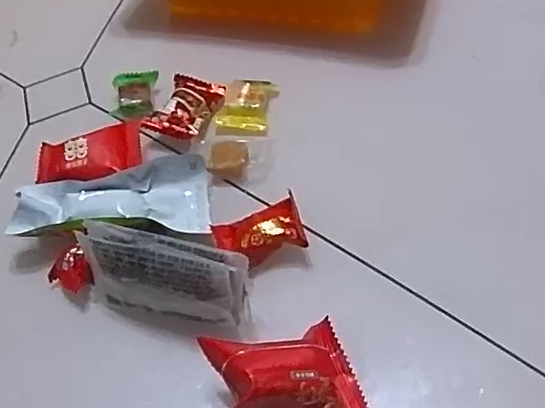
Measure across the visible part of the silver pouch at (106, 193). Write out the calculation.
Real size ≈ 10.7 cm
Opposite edges: (15, 194), (208, 193)
Size in the image = sqrt((208 - 15)^2 + (194 - 193)^2) = 193 px
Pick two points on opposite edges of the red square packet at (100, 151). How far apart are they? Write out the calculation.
Real size ≈ 6.4 cm
Opposite edges: (36, 170), (140, 140)
Size in the image = sqrt((140 - 36)^2 + (170 - 140)^2) = 108 px
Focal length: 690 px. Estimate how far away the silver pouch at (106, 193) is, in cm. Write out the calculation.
Distance = focal length * real size / size in the image = 690 * 10.7 / 193 = 38.3 cm
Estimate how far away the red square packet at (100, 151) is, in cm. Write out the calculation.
Distance = focal length * real size / size in the image = 690 * 6.4 / 108 = 40.9 cm
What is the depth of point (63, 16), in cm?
52.9
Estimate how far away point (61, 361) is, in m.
0.336
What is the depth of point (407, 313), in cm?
32.0
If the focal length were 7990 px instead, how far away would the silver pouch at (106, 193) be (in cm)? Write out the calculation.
Distance = focal length * real size / size in the image = 7990 * 10.7 / 193 = 443.0 cm
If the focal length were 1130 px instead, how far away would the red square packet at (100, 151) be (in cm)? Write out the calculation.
Distance = focal length * real size / size in the image = 1130 * 6.4 / 108 = 67.0 cm
